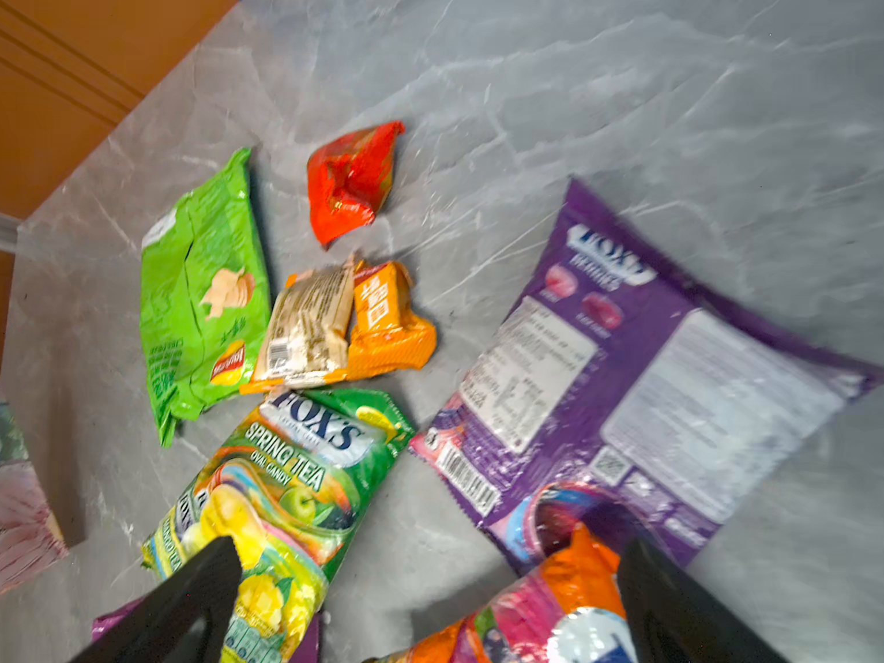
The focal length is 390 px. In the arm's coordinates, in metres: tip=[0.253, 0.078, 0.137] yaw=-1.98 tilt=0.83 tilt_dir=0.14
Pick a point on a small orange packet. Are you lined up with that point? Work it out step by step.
Small orange packet: at (391, 344)
Going straight down, the gripper lands at: (529, 493)
Offset right in the image ≈ -0.085 m
Offset up in the image ≈ 0.075 m
Image right, in the arm's axes = (cos(yaw), sin(yaw)) = (cos(-1.98), sin(-1.98)) = (-0.398, -0.917)
Image up, in the arm's axes = (-sin(yaw), cos(yaw)) = (0.917, -0.398)
Move = offset right * image right + offset up * image up = -0.085 * (-0.398, -0.917) + 0.075 * (0.917, -0.398) = (0.103, 0.048) m
New position = tip + move = (0.253, 0.078) + (0.103, 0.048) = (0.356, 0.126) m
Distance to move = sqrt(0.103^2 + 0.048^2) = 0.114 m
Lined up (within 0.02 m)? 0.114 >= 0.02, so no
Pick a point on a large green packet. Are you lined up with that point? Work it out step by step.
Large green packet: at (203, 275)
Going straight down, the gripper lands at: (529, 493)
Offset right in the image ≈ -0.284 m
Offset up in the image ≈ 0.153 m
Image right, in the arm's axes = (cos(yaw), sin(yaw)) = (cos(-1.98), sin(-1.98)) = (-0.398, -0.917)
Image up, in the arm's axes = (-sin(yaw), cos(yaw)) = (0.917, -0.398)
Move = offset right * image right + offset up * image up = -0.284 * (-0.398, -0.917) + 0.153 * (0.917, -0.398) = (0.253, 0.200) m
New position = tip + move = (0.253, 0.078) + (0.253, 0.200) = (0.506, 0.278) m
Distance to move = sqrt(0.253^2 + 0.200^2) = 0.323 m
Lined up (within 0.02 m)? 0.323 >= 0.02, so no
